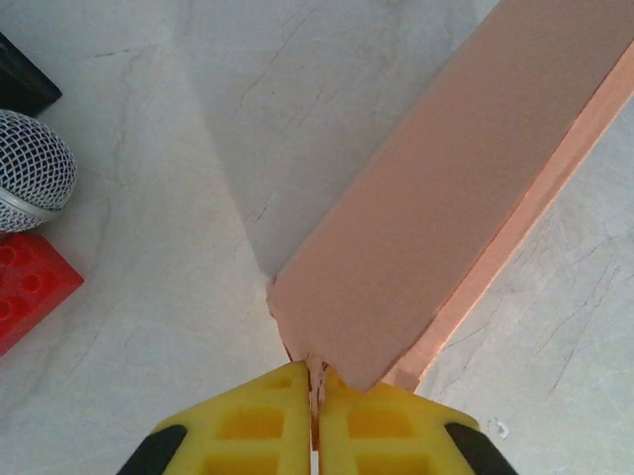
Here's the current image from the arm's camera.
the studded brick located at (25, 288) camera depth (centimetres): 16.7
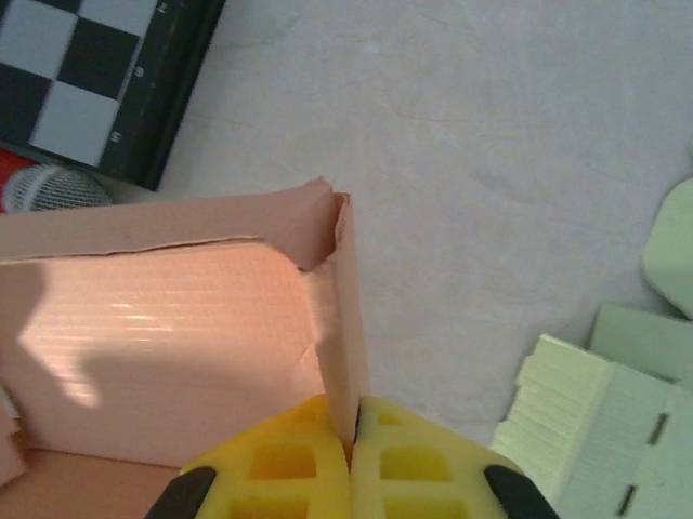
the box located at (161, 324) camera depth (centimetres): 13.2
